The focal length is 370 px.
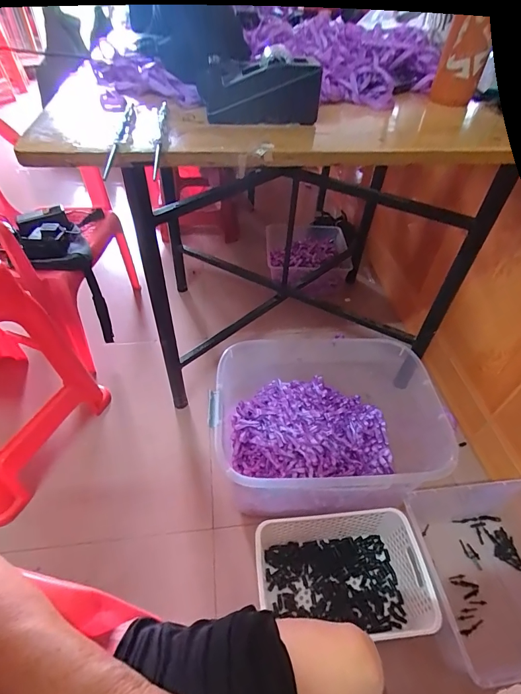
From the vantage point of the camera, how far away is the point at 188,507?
89.2 centimetres

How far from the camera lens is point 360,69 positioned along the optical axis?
0.619m

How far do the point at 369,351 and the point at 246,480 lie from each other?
2.119 ft

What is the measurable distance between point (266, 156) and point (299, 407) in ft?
1.969

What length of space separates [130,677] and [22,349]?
3.407 ft

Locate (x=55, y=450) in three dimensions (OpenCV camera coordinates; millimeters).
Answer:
(-513, 258, 933)

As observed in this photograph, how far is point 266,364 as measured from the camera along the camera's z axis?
1.179m

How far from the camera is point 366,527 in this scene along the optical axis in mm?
803

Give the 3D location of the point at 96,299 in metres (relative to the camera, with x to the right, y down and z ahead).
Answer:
(-0.442, -0.128, 1.008)

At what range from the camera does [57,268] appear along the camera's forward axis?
90.2 cm

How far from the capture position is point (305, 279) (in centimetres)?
126.7

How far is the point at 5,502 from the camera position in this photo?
2.558 feet

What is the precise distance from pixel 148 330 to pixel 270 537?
95.7cm

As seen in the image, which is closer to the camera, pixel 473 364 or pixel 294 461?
pixel 294 461

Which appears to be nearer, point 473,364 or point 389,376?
point 473,364

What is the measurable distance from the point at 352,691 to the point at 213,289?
1.287 metres

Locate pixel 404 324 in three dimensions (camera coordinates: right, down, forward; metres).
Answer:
(0.496, -0.076, 1.282)

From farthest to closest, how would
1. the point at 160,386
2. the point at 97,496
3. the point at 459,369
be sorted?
the point at 160,386 → the point at 459,369 → the point at 97,496

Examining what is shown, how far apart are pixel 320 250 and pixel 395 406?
61.9 centimetres

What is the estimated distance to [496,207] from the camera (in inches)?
27.75

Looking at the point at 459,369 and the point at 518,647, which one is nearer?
the point at 518,647

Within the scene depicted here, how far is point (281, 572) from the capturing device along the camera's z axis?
77.0cm

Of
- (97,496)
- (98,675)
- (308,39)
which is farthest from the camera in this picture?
(97,496)
